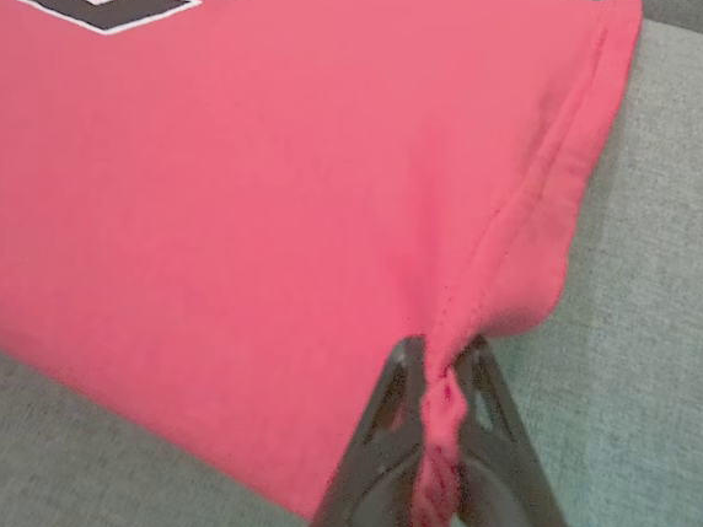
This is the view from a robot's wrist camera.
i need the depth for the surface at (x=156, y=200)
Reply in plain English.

Seen from the camera, the surface at (x=156, y=200) lies at a depth of 6.4 inches.

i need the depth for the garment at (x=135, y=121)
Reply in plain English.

Seen from the camera, the garment at (x=135, y=121) lies at a depth of 7.1 inches.

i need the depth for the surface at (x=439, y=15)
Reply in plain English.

Seen from the camera, the surface at (x=439, y=15) lies at a depth of 8.7 inches.

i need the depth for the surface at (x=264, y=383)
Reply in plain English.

Seen from the camera, the surface at (x=264, y=383) lies at a depth of 5.1 inches.

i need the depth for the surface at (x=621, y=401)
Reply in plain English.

Seen from the camera, the surface at (x=621, y=401) lies at a depth of 6.0 inches.

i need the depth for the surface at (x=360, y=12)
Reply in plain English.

Seen from the camera, the surface at (x=360, y=12) lies at a depth of 8.8 inches.

